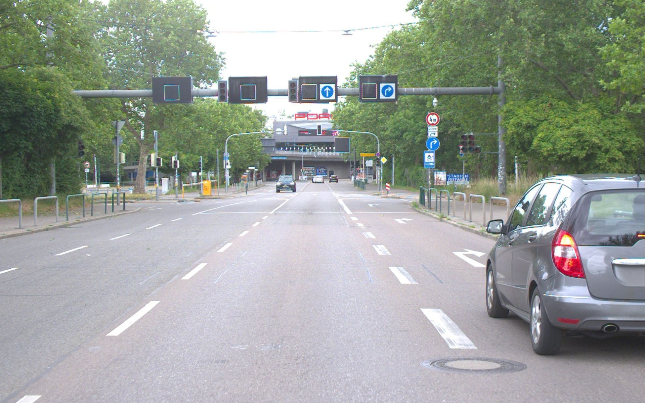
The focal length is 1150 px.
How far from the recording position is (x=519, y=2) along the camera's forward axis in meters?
44.2

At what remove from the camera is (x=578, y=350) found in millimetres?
9112

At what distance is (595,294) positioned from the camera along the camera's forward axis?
29.1 ft

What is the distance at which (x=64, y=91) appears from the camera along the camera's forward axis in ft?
153

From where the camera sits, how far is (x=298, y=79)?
53.7 metres

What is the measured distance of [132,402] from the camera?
7.90 m

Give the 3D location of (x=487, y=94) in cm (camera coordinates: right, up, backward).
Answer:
(939, 573, -6444)

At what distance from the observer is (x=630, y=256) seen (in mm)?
8866

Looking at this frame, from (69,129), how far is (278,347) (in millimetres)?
42579

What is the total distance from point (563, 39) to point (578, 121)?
452 centimetres

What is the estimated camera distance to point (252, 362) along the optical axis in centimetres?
950

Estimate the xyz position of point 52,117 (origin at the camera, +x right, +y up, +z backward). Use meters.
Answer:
(-10.63, 3.16, -45.61)

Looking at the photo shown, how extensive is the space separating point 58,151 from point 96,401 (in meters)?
44.7

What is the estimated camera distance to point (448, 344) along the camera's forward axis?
10473 mm

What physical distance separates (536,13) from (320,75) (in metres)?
12.7

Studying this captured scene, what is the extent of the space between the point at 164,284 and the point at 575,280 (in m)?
8.19

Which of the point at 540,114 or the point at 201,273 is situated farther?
the point at 540,114

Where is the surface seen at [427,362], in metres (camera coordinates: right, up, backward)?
(0.89, -1.36, -9.57)

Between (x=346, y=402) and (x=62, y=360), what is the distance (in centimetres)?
287

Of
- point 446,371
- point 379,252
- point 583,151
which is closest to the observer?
point 446,371

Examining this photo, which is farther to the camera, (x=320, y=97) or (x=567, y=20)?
(x=320, y=97)

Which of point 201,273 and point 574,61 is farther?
point 574,61

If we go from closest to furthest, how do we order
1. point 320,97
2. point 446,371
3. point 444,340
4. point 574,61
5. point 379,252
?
point 446,371 < point 444,340 < point 379,252 < point 574,61 < point 320,97
